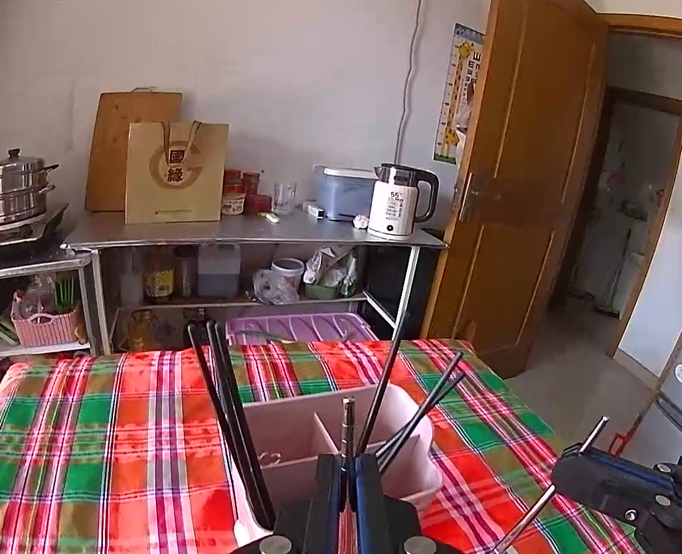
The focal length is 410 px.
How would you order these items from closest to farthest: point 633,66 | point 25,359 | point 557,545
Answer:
point 557,545 → point 25,359 → point 633,66

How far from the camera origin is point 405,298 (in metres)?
1.414

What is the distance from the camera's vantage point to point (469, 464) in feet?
1.414

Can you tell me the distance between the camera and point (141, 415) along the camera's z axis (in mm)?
428

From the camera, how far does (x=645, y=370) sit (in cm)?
222.1

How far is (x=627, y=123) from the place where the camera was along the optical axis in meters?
2.662

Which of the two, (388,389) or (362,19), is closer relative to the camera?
(388,389)

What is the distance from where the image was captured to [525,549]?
1.021 feet

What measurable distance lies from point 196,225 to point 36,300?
1.803ft

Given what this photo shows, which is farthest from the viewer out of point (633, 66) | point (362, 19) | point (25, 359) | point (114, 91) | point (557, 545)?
point (633, 66)

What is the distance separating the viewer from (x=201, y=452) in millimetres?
393

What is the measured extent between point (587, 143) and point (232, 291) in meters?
1.688

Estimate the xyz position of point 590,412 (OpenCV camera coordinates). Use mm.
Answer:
(1341, 661, 1797)

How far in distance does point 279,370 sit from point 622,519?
497 mm

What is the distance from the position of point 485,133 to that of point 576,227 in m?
2.259

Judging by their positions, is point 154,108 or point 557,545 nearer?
point 557,545

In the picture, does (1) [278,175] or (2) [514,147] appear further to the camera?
(1) [278,175]

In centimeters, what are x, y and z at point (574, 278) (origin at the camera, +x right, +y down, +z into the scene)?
(207.8, -6.8, 324.4)

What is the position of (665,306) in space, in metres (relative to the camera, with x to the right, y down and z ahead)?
(2.190, 0.073, 2.130)

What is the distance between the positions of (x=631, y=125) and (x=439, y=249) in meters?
2.686

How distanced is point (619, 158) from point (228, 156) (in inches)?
130.77

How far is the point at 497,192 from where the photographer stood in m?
1.420

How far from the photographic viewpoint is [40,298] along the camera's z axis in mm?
968
